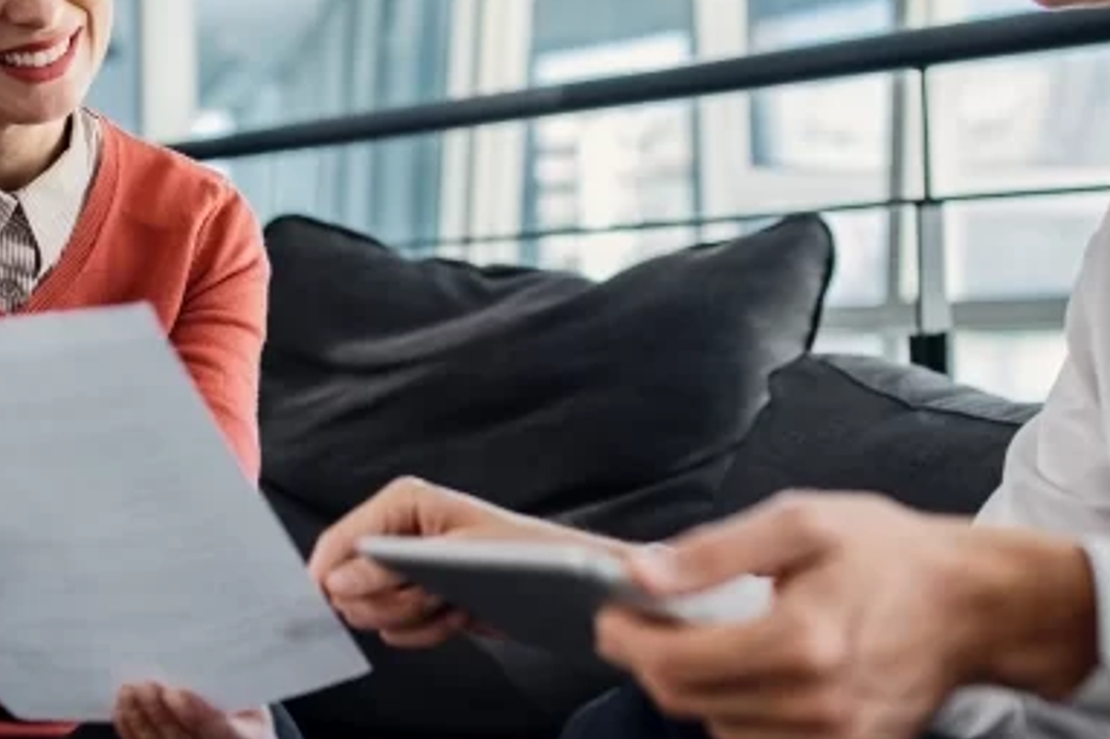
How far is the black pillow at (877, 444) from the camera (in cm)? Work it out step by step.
Opposite edges: (718, 510), (1036, 406)
Actual size ~ 28.0 cm
Size in pixels = sqrt((1036 - 718)**2 + (510 - 406)**2) = 335 px
Focal length ~ 2390 px
Depth = focal length * actual size / size in pixels = 2390 * 28.0 / 335 = 199.8 cm
